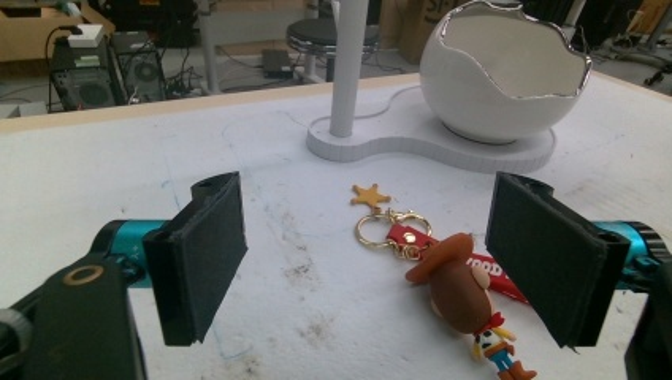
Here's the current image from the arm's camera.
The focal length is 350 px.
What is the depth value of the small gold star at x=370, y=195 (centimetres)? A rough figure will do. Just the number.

26

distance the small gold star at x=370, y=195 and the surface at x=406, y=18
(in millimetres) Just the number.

2744

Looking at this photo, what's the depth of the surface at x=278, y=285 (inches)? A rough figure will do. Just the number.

7

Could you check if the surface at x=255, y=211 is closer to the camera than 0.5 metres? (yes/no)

Yes.

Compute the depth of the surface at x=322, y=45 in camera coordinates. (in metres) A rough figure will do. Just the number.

1.04

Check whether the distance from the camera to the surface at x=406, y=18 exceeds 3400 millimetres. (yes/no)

No.

